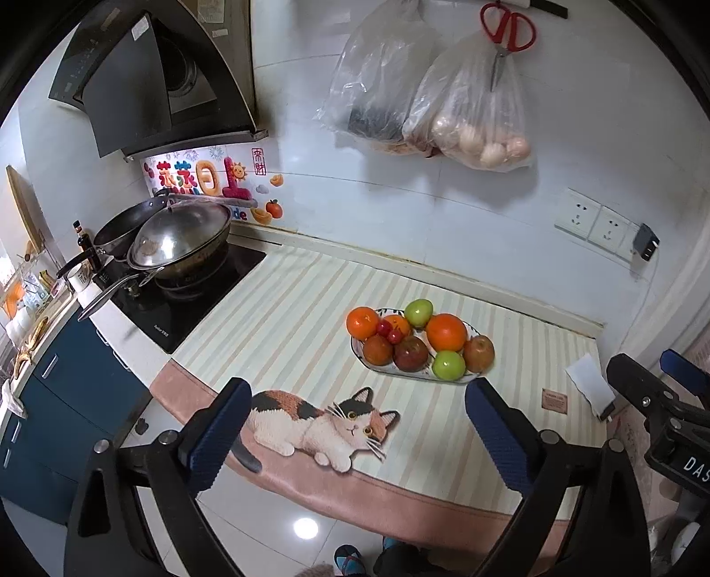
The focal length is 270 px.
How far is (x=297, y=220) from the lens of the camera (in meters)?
0.734

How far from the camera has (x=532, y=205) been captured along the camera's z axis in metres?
0.444

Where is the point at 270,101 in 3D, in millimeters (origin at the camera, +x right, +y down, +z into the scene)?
(-204, -474, 498)

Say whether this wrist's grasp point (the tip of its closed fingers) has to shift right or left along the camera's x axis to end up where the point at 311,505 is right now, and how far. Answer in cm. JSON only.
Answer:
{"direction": "left", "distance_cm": 7.1}

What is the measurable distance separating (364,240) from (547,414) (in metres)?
0.599

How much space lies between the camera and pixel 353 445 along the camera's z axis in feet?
1.328

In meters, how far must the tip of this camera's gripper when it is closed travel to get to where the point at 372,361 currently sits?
0.361

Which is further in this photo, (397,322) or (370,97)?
(397,322)

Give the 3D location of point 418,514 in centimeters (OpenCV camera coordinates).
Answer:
(9.4, 32.9, 31.7)

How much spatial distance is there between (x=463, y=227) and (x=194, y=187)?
898 mm

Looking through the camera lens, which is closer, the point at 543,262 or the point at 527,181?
the point at 527,181

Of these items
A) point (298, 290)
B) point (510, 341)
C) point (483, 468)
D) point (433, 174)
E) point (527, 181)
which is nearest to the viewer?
point (483, 468)

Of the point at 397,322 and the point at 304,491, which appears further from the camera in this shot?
the point at 397,322

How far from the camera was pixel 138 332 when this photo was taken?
550mm

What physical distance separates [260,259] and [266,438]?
50.8cm

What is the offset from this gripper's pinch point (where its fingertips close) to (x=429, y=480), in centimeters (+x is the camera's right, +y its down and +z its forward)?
(11.6, 25.3, 22.7)

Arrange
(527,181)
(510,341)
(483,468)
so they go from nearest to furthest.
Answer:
(483,468)
(527,181)
(510,341)

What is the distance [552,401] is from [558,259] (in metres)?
0.312

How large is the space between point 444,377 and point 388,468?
18.4cm

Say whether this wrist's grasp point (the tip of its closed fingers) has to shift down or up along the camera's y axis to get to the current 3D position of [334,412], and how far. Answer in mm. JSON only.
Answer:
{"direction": "down", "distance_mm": 161}

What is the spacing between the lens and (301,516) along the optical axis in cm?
85.1

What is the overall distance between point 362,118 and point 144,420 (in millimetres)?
1678

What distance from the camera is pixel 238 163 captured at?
665 millimetres

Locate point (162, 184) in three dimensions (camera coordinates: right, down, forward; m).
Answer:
(-0.826, -0.495, 0.861)

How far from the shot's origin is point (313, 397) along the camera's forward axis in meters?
0.468

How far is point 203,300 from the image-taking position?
63.2cm

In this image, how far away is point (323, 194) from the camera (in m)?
0.641
